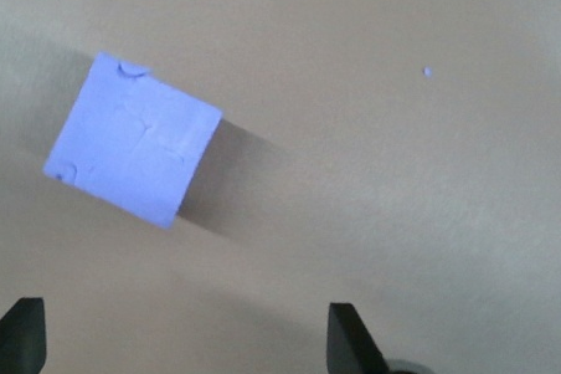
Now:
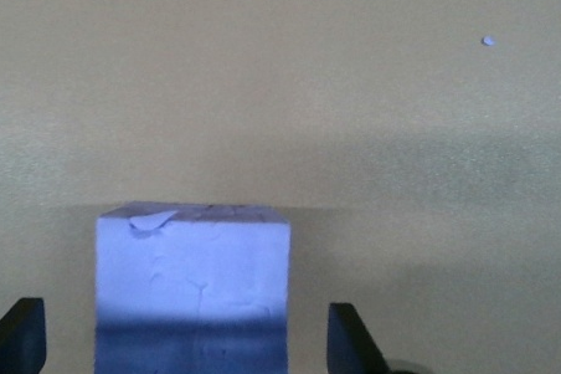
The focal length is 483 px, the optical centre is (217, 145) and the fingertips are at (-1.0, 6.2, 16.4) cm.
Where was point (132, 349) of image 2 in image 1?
[83, 147]
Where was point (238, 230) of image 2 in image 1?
[187, 101]
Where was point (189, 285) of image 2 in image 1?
[139, 122]
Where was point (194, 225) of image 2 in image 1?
[160, 84]
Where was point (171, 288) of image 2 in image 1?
[127, 119]
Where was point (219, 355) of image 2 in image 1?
[139, 175]
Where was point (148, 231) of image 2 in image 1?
[129, 75]
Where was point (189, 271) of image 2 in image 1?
[143, 113]
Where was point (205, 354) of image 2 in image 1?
[130, 170]
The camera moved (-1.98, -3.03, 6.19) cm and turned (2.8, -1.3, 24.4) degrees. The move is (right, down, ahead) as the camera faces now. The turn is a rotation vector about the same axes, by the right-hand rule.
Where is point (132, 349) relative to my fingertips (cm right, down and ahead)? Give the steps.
Match in image 1: (83, 147)
Lens distortion: small
With the camera's turn undone = (83, 147) rotated by (-2.8, 1.3, -24.4) degrees = (112, 223)
Shift in y = 223 − 349 = -126 px
Pixels from centre = 223 − 145 = 78 px
Depth = (focal length × move down − pixels from centre × move ahead) / shift = (483 × (-3.03) − 78 × 6.19) / (-126) = (-1463.49 − 482.82) / (-126) = -1946.31 / (-126) = 15.4 cm
Right of the camera = (x − centre x) × depth / focal length = (132 − 217) × 15.4 / 483 = -2.7 cm
Down from the camera = (y − centre y) × depth / focal length = (349 − 145) × 15.4 / 483 = 6.5 cm
From the fingertips = (right, down, depth) − fingertips = (-2.7, 6.5, 15.4) − (-1.0, 6.2, 16.4) = (-1.7, 0.3, -1.0) cm
Would closing now pinch that exact spot? yes
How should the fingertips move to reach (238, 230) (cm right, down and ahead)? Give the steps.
Match in image 1: (187, 101)
Lens distortion: small
With the camera's turn undone = (187, 101) rotated by (-2.8, 1.3, -24.4) degrees = (187, 138)
Shift in y = 138 − 230 = -92 px
Pixels from centre = 138 − 145 = -7 px
Depth = (focal length × move down − pixels from centre × move ahead) / shift = (483 × (-3.03) − (-7) × 6.19) / (-92) = (-1463.49 − (-43.33)) / (-92) = -1420.16 / (-92) = 15.4 cm
Right of the camera = (x − centre x) × depth / focal length = (238 − 217) × 15.4 / 483 = 0.7 cm
Down from the camera = (y − centre y) × depth / focal length = (230 − 145) × 15.4 / 483 = 2.7 cm
From the fingertips = (right, down, depth) − fingertips = (0.7, 2.7, 15.4) − (-1.0, 6.2, 16.4) = (1.7, -3.5, -1.0) cm
Would closing now pinch that exact spot? no
